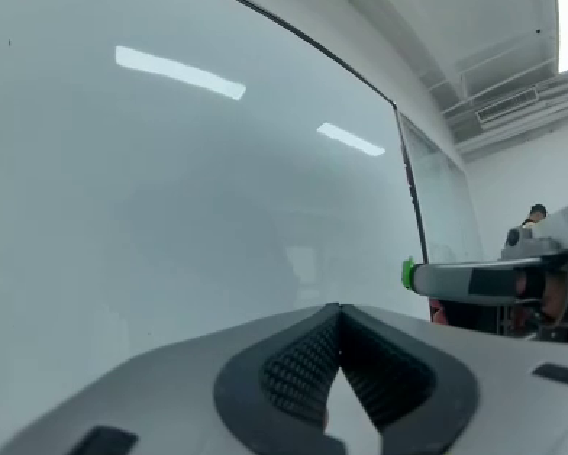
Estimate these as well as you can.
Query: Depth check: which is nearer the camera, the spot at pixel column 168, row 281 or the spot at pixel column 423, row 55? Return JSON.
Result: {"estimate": "spot at pixel column 168, row 281"}
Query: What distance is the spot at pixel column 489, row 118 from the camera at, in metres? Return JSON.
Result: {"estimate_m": 1.81}
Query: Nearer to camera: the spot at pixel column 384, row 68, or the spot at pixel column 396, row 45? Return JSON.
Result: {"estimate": "spot at pixel column 384, row 68"}
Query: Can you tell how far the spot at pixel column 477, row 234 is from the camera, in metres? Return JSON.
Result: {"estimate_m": 2.27}
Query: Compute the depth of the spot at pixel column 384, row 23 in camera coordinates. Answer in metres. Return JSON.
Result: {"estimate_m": 1.48}
